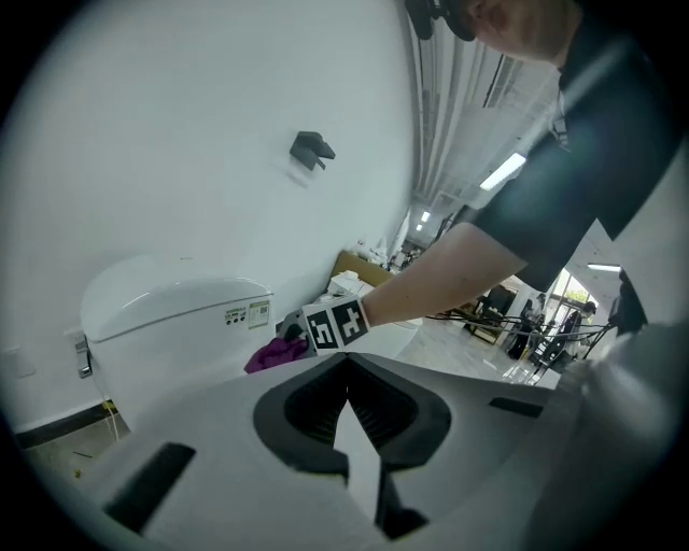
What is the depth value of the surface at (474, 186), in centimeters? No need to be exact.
240 cm
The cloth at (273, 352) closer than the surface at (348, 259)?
yes
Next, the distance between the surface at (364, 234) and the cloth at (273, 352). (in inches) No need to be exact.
65 in
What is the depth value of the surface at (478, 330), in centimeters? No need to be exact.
284 cm
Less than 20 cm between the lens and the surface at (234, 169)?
no
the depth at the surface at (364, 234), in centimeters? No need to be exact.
178 cm
